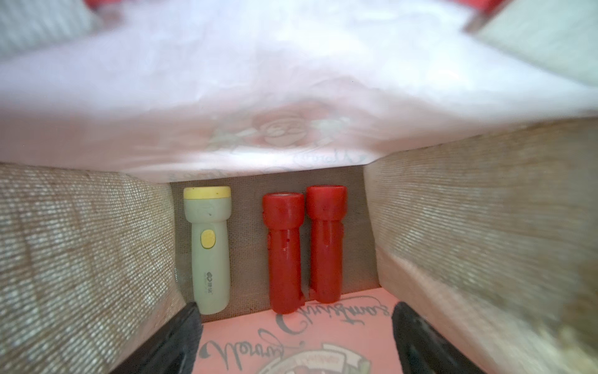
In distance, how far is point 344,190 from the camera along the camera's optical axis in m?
0.22

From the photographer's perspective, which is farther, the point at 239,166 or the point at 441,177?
the point at 239,166

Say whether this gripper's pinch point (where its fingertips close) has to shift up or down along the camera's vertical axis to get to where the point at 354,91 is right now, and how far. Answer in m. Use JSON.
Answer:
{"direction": "up", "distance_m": 0.085}

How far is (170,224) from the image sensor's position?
0.19 meters

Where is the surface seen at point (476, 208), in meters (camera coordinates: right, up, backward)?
(0.096, -0.009, -0.111)

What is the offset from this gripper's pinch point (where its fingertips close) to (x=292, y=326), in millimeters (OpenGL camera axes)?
(-3, -81, -123)

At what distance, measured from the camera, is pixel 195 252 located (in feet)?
0.67

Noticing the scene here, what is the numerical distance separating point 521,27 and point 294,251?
205 mm

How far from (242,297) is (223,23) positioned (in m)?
0.25

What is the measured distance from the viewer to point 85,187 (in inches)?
4.42

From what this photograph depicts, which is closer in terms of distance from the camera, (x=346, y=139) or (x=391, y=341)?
(x=346, y=139)

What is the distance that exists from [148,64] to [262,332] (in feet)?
0.76

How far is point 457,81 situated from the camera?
0.07m

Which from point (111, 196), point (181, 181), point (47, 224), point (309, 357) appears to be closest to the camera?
point (47, 224)

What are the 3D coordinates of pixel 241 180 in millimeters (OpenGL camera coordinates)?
(-61, 11, -238)

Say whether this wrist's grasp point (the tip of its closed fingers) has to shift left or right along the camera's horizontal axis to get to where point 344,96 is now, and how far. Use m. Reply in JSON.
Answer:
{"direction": "right", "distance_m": 0.019}

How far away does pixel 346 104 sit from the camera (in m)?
0.09

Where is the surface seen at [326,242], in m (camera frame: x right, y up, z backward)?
(0.034, -0.052, -0.226)

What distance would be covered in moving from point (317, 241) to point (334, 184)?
6.4cm

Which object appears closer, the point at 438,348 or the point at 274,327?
the point at 438,348

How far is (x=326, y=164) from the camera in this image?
0.22m

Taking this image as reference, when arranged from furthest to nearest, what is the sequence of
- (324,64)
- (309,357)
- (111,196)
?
(309,357), (111,196), (324,64)

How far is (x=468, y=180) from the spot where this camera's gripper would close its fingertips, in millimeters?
115

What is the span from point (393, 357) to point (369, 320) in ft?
0.13

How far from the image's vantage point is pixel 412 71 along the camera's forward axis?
0.07 m

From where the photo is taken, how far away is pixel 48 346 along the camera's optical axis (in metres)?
0.07

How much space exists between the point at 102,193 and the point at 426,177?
20.8cm
